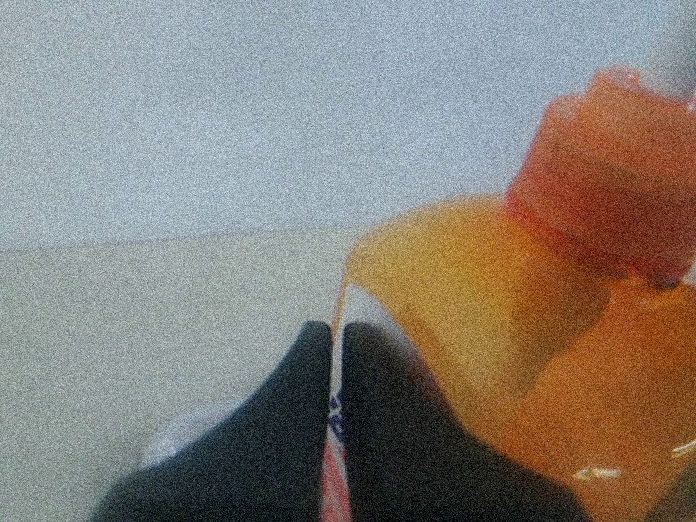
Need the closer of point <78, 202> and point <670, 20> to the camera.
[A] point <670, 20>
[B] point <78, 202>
[B]
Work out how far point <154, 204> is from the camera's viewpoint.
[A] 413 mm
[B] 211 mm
[A]
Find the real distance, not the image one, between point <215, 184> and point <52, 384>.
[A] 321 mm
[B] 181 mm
[B]
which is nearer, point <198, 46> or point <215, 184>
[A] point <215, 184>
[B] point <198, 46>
[B]
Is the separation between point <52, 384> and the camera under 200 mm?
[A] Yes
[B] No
[B]
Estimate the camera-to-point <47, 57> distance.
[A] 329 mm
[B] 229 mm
[A]
